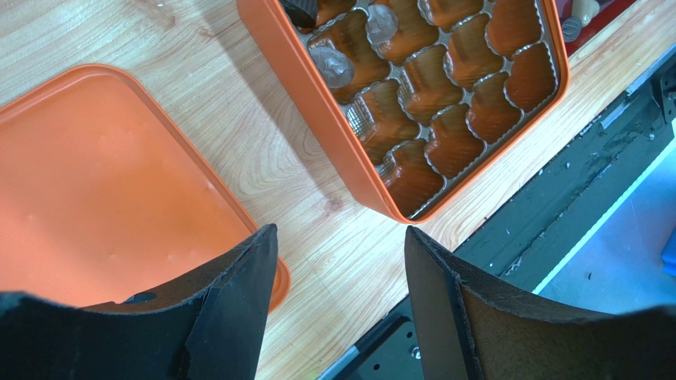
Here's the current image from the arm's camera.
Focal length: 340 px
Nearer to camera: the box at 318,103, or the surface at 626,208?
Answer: box at 318,103
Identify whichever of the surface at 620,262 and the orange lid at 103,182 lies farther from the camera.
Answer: surface at 620,262
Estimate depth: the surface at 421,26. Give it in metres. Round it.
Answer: 0.22
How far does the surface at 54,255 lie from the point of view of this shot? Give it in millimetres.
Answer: 191
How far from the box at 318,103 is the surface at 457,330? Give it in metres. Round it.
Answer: 0.15
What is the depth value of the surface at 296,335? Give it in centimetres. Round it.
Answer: 27
